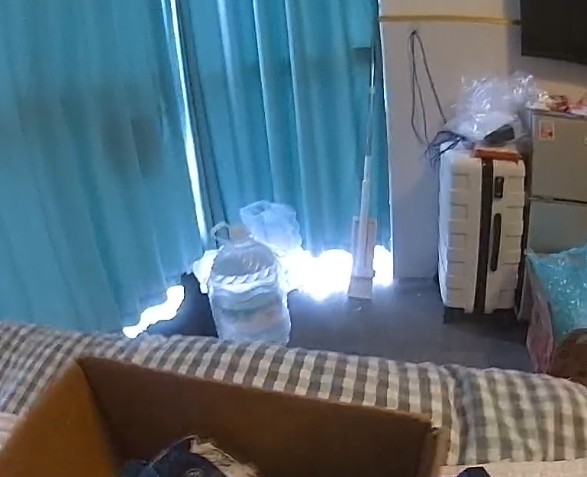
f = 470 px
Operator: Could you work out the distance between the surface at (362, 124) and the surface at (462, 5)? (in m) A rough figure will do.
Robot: approx. 0.71 m
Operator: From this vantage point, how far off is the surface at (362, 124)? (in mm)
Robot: approx. 2061 mm
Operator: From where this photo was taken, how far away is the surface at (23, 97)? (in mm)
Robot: approx. 1258 mm
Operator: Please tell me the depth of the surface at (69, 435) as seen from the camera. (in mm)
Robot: approx. 255 mm
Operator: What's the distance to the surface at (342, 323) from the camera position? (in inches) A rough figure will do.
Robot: approx. 72 in
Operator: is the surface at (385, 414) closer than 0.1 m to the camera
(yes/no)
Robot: no
